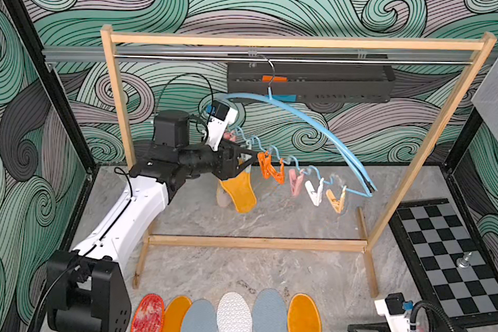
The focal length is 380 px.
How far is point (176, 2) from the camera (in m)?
0.89
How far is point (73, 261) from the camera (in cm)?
49.1
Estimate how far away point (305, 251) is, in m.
1.03
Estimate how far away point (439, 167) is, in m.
1.24
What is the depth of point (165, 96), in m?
1.09
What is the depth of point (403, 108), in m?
1.11
